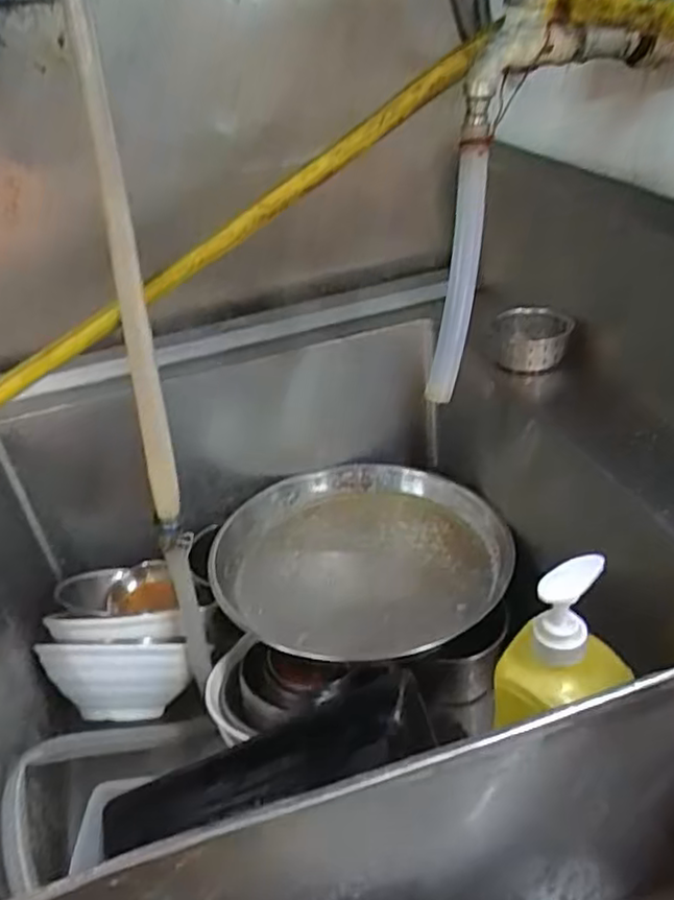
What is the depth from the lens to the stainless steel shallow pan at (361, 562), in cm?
76.8
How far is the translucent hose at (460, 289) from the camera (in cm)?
52.0
